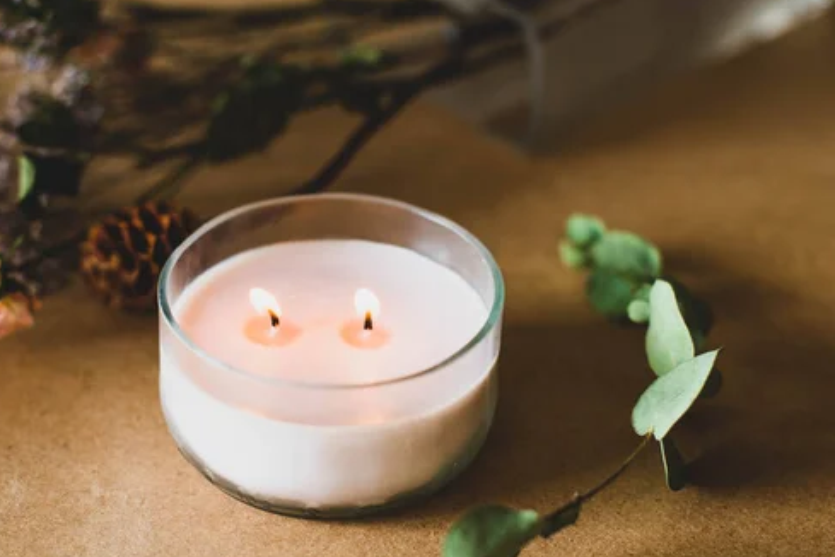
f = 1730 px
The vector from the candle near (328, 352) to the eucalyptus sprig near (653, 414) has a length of 4 in.
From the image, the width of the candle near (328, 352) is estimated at 4 in.
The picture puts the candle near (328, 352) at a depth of 21 in.
